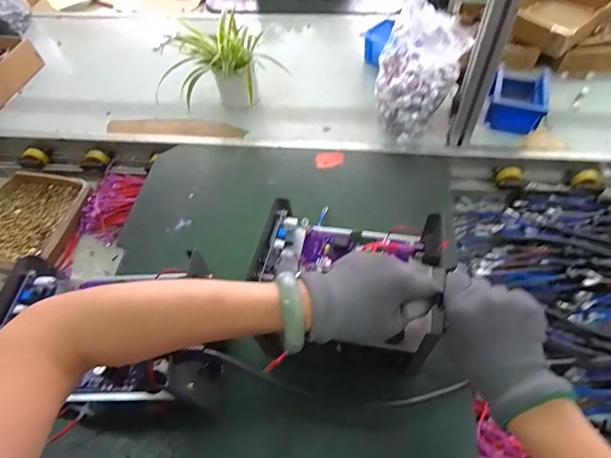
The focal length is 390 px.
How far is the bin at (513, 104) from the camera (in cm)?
80.6
